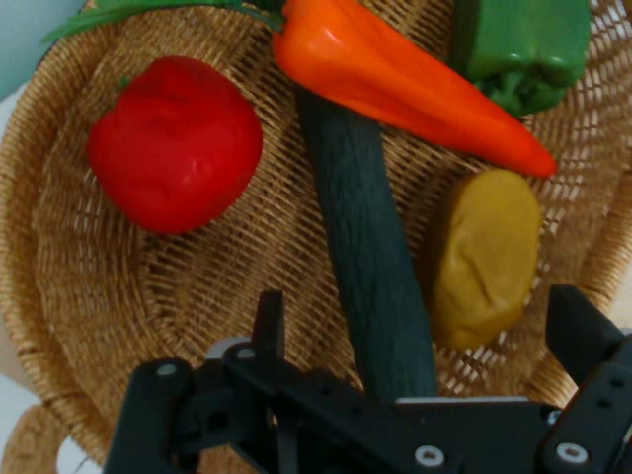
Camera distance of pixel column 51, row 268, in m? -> The camera is 0.271 m from pixel column 51, row 268.
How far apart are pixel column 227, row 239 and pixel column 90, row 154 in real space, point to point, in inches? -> The distance is about 3.3 in.
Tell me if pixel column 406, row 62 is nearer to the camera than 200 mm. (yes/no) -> no
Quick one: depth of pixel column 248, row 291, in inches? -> The depth is 12.4 in.
